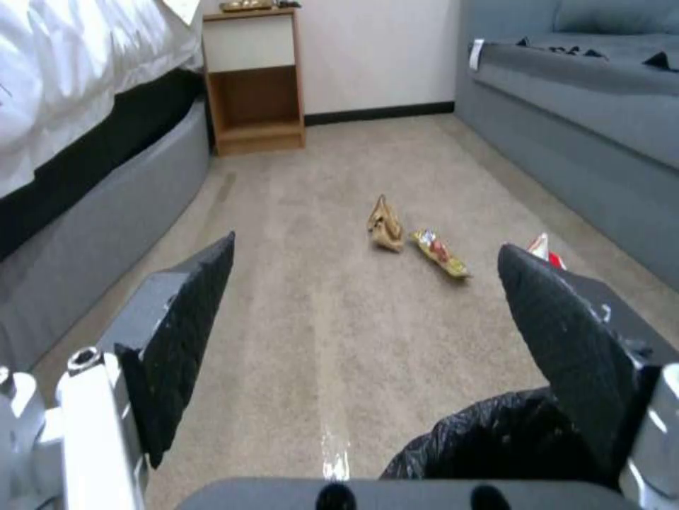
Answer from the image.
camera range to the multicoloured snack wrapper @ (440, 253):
862 millimeters
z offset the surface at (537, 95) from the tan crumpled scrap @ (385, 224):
168 millimeters
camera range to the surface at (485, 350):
645 millimeters
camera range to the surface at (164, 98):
1177 millimeters
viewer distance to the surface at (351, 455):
511 millimeters
